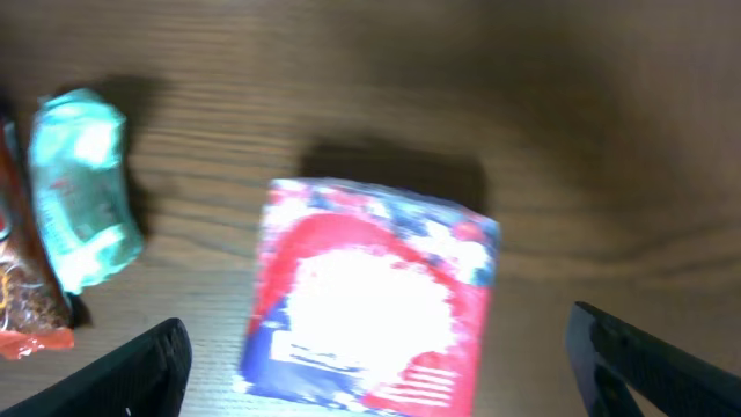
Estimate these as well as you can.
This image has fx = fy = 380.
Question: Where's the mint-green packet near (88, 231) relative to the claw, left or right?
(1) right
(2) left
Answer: (2)

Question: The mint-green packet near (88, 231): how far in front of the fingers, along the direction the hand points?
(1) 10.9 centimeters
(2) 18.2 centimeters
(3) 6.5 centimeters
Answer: (1)

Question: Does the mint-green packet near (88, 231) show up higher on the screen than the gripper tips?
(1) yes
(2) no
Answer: (1)

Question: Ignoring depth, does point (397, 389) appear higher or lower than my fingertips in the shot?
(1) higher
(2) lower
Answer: (2)

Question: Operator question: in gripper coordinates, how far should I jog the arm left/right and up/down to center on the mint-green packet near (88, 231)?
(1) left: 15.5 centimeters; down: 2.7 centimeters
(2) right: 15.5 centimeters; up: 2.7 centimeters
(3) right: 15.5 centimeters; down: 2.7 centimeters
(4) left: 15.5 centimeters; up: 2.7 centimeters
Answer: (1)

